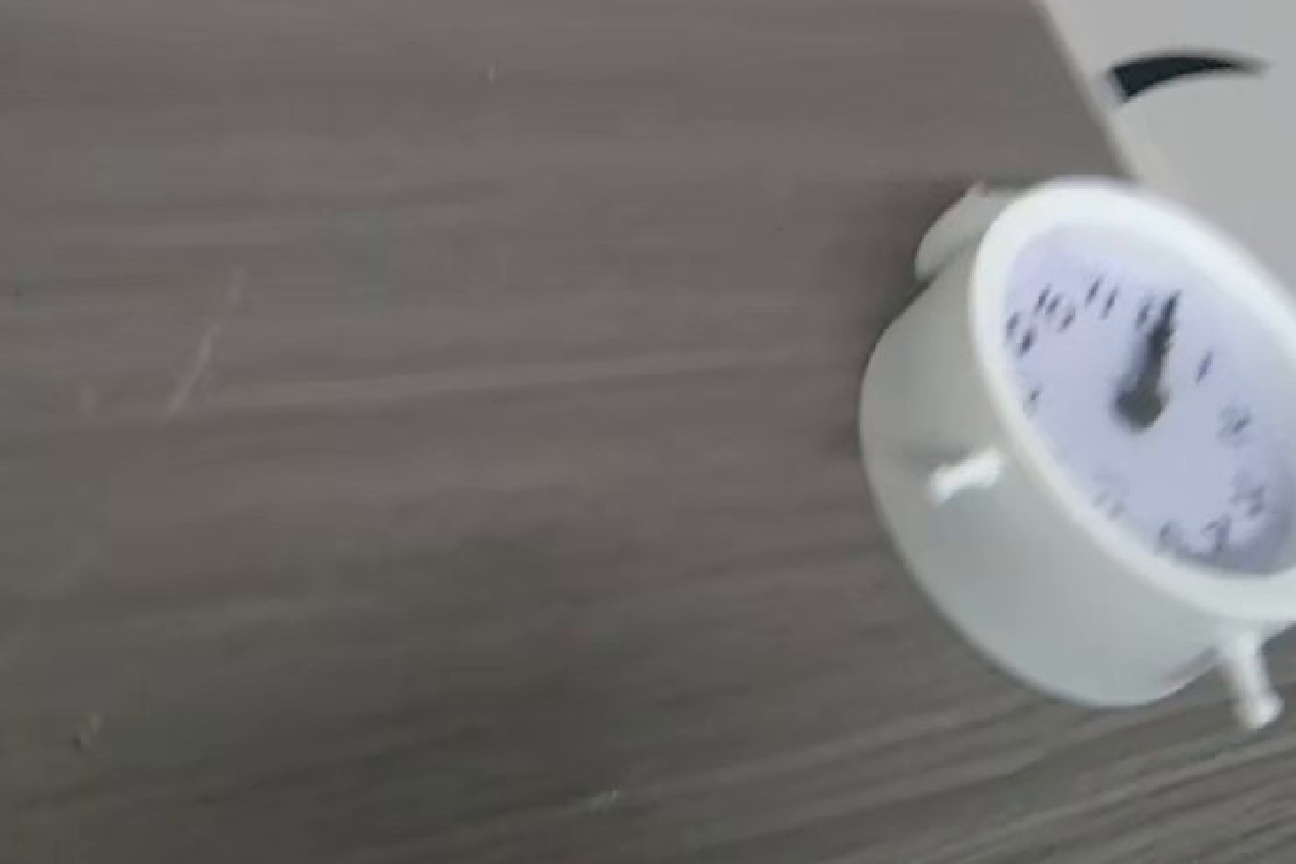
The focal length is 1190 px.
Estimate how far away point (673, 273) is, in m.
0.250
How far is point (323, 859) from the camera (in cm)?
17.1
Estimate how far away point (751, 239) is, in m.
0.263
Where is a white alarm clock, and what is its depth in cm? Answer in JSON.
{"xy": [1119, 439], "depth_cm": 21.5}
